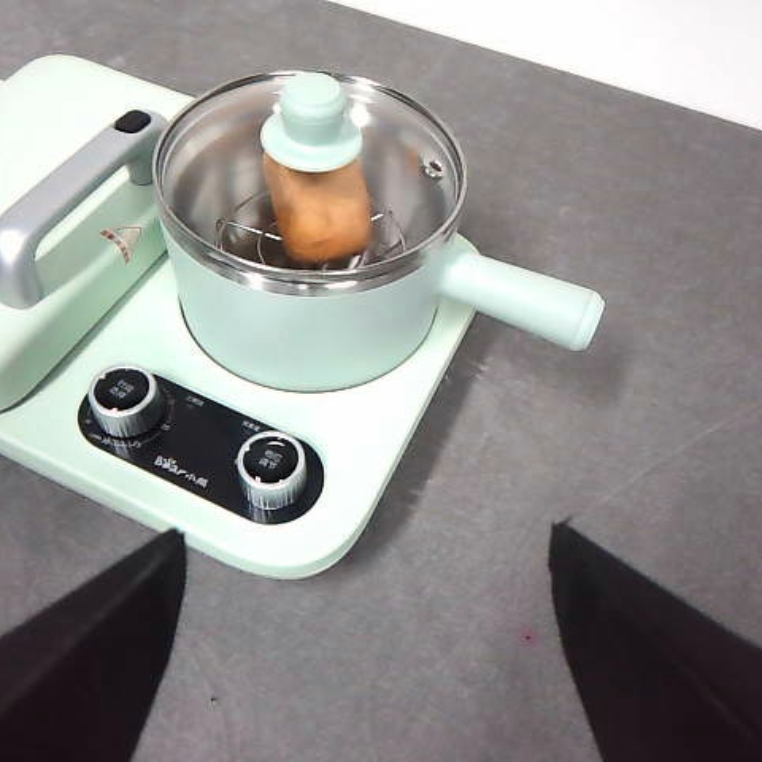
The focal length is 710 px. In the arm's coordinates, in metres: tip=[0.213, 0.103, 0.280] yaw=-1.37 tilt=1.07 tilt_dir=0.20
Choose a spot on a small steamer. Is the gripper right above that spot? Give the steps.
Small steamer: pixel (299, 326)
Going straight down, the gripper lands: below the image
Gap right in the image ≈ -0.032 m
Gap up in the image ≈ 0.183 m
Image right, in the arm's axes = (cos(yaw), sin(yaw)) = (cos(-1.37), sin(-1.37)) = (0.199, -0.980)
Image up, in the arm's axes = (-sin(yaw), cos(yaw)) = (0.980, 0.199)
Move = gap right × image right + gap up × image up = -0.032 × (0.199, -0.980) + 0.183 × (0.980, 0.199) = (0.173, 0.068) m
Goal = tip + move = (0.213, 0.103) + (0.173, 0.068) = (0.386, 0.171) m
Length of the move = √(0.173² + 0.068²) = 0.186 m
Lined up (within 0.02 m)? 0.186 ≥ 0.02, so no
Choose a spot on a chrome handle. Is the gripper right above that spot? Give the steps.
Chrome handle: pixel (54, 208)
Going straight down, the gripper lands: below the image
Gap right in the image ≈ -0.156 m
Gap up in the image ≈ 0.238 m
Image right, in the arm's axes = (cos(yaw), sin(yaw)) = (cos(-1.37), sin(-1.37)) = (0.199, -0.980)
Image up, in the arm's axes = (-sin(yaw), cos(yaw)) = (0.980, 0.199)
Move = gap right × image right + gap up × image up = -0.156 × (0.199, -0.980) + 0.238 × (0.980, 0.199) = (0.202, 0.200) m
Goal = tip + move = (0.213, 0.103) + (0.202, 0.200) = (0.415, 0.303) m
Length of the move = √(0.202² + 0.200²) = 0.284 m
Lined up (within 0.02 m)? 0.284 ≥ 0.02, so no
